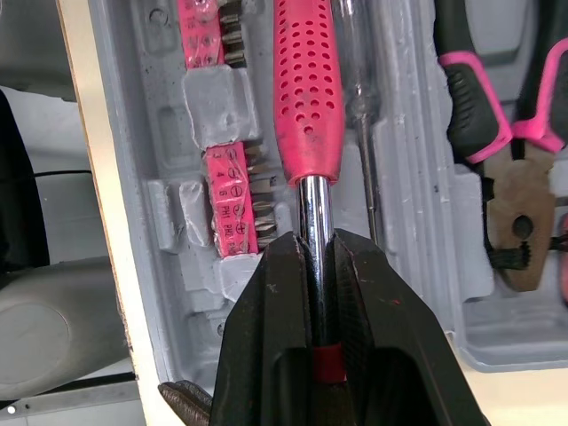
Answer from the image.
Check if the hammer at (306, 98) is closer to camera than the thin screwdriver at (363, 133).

yes

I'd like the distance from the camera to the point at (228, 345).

about 2.5 inches

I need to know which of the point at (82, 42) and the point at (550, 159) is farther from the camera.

the point at (82, 42)

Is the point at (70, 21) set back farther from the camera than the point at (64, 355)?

no

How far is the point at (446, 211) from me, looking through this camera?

about 5.5 inches

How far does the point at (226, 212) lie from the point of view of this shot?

about 5.8 inches

